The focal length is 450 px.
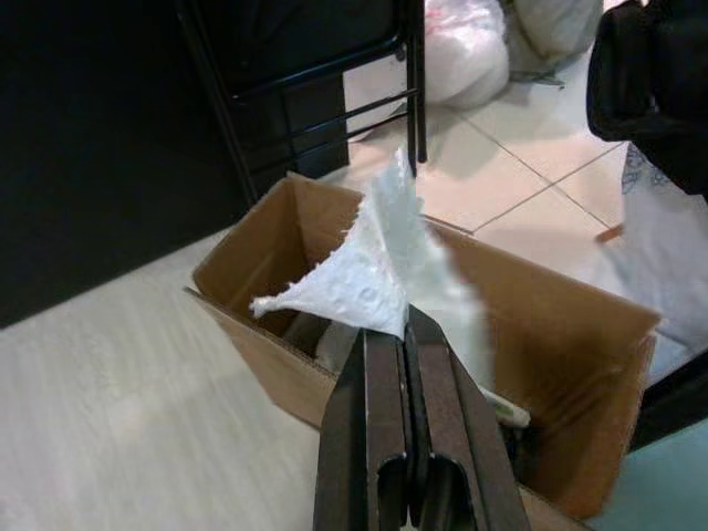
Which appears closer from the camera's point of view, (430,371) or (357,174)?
(430,371)

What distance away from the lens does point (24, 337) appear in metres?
0.935

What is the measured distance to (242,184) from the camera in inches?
34.00

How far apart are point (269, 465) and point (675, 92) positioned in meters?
0.794

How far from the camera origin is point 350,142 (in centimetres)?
120.4

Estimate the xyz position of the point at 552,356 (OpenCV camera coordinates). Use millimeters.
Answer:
(232, 114, 529)

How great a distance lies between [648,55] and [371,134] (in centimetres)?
71.6

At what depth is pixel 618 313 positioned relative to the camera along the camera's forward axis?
1.432 feet

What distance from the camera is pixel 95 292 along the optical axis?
0.973 m

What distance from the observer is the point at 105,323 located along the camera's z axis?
934 millimetres

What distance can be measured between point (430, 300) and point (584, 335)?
42.7 centimetres

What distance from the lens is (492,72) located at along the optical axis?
1142 mm

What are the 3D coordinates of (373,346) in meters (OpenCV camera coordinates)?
(0.003, 0.016, 0.084)

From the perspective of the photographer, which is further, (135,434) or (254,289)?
(135,434)

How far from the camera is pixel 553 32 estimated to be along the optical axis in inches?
45.33

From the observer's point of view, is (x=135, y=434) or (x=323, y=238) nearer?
(x=323, y=238)

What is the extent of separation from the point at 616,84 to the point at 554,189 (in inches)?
19.11

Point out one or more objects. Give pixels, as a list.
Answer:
- open cardboard box (333,366)
- white tissue (371,271)
